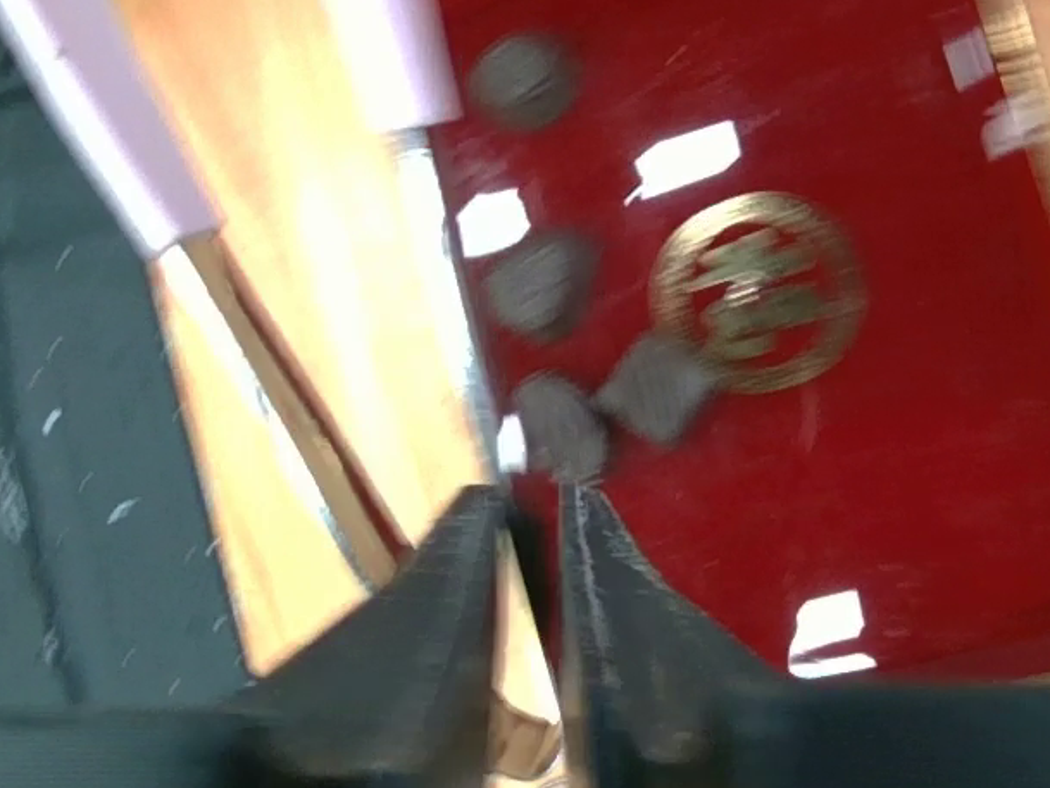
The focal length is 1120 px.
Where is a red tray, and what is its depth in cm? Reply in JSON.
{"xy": [900, 509], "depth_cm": 30.7}
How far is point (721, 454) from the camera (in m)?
0.32
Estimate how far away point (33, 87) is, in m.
0.36
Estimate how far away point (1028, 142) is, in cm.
30.2
